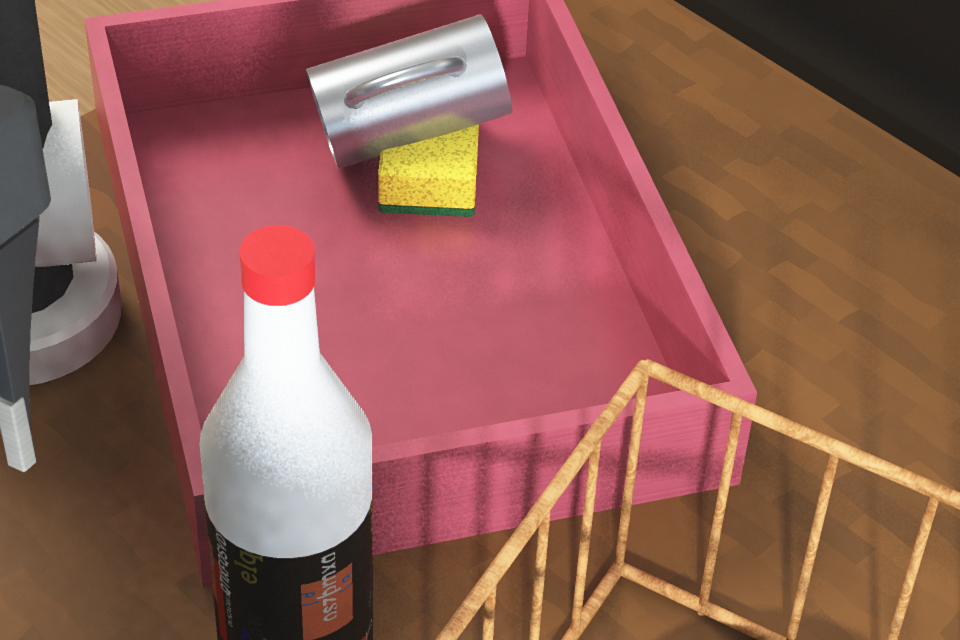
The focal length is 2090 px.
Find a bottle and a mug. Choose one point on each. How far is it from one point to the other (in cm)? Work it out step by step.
Bottle: at (287, 467), depth ≈ 89.0 cm
Mug: at (410, 90), depth ≈ 127.0 cm
Difference across the image ≈ 20.6 cm
Depth difference = 127.0 - 89.0 = 38.0 cm
Total distance = √(difference across the image² + depth difference²) = √(20.6² + 38.0²) = 43.2 cm
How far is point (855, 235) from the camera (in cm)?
130.4
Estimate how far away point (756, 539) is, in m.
1.13
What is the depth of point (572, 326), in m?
1.24
